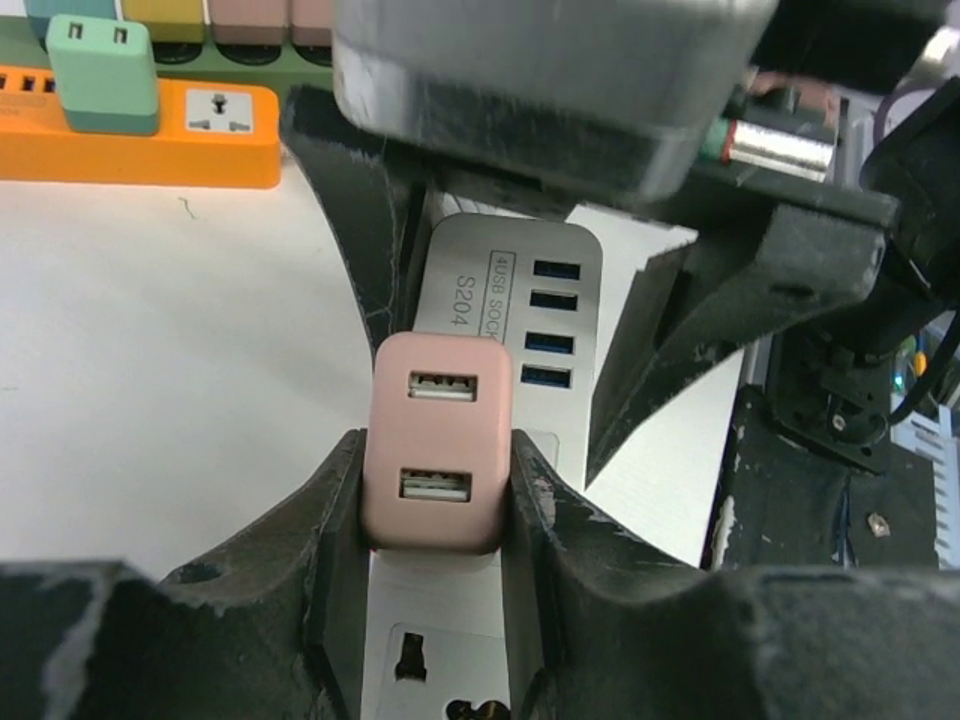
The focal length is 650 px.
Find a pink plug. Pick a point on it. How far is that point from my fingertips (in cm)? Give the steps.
Where the fingertips would meet: at (438, 443), depth ≈ 14.9 cm
Pink plug: at (440, 437), depth ≈ 11.3 cm
Forward = object depth - fingertip depth = 11.3 - 14.9 = -3.6 cm
Right of the fingertips ≈ 0.1 cm
Down from the fingertips ≈ -0.6 cm
Total distance = √(forward² + right² + down²) = √((-3.6)² + 0.1² + (-0.6)²) = 3.7 cm
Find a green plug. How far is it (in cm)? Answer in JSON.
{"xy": [102, 69], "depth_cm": 28.6}
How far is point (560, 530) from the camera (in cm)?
8.8
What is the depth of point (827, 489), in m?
0.333
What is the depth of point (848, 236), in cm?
11.4
